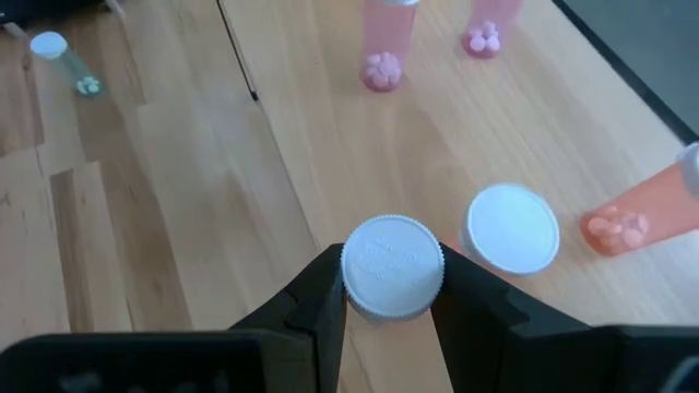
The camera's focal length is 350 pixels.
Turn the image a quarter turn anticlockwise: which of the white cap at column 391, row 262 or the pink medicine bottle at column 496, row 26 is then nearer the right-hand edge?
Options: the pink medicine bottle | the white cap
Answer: the white cap
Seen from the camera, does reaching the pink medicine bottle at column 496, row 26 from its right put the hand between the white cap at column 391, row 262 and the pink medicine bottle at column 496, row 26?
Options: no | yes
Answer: no
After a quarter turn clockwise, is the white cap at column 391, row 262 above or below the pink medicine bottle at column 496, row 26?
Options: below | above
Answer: above
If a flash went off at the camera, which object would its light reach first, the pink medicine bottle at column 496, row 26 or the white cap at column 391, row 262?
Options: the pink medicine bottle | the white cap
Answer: the white cap
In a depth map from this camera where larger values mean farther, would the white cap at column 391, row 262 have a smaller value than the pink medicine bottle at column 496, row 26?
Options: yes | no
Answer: yes
